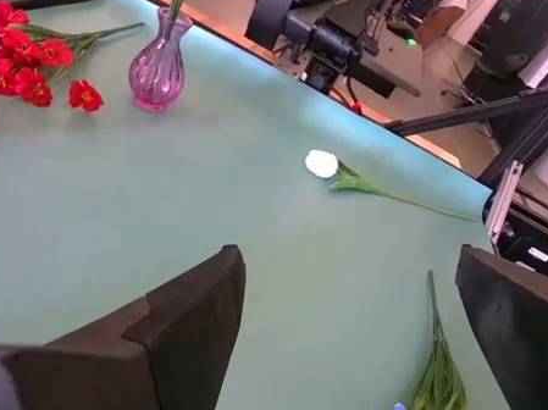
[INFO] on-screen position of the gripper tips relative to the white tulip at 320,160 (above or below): below
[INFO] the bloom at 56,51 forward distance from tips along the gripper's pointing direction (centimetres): 33.2
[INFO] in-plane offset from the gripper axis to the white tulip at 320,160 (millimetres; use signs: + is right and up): [-11, -84]
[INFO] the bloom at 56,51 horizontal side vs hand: left
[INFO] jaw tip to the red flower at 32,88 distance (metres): 0.408
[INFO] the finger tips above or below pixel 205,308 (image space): above
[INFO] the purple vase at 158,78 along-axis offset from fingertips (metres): 0.362
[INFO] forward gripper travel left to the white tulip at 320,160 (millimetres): 422
